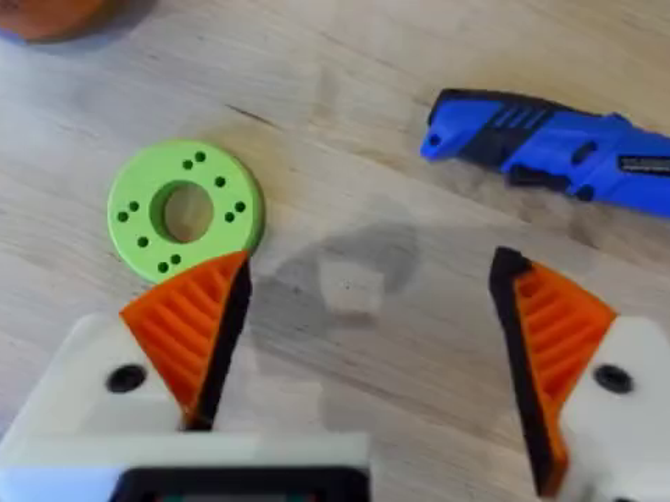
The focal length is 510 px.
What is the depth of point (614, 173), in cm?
28.0
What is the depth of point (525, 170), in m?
0.291
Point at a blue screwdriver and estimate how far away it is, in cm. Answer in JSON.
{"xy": [605, 145], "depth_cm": 28.0}
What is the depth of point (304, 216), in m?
0.321
